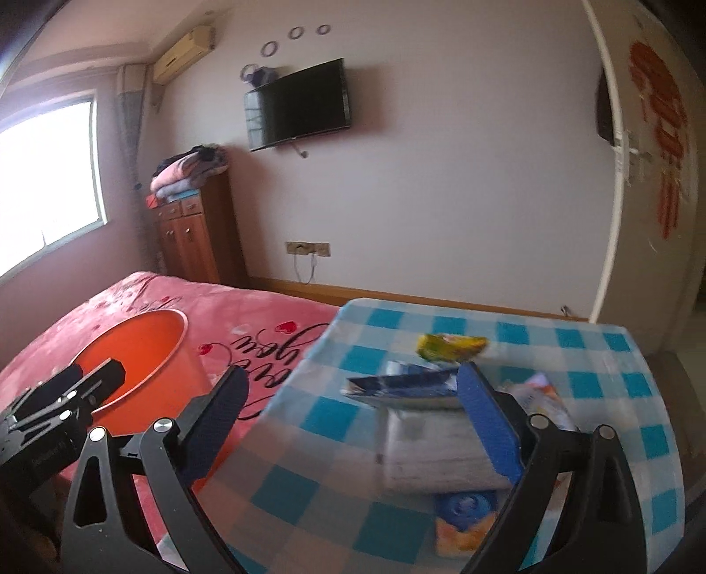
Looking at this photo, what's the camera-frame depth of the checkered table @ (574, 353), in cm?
32.6 centimetres
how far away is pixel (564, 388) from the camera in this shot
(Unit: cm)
27.6 centimetres
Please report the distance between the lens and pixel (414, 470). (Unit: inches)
8.1 inches
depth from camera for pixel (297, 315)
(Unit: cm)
71.9 centimetres
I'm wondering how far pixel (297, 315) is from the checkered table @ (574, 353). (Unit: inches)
25.4 inches
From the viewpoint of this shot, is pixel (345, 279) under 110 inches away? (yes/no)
Yes
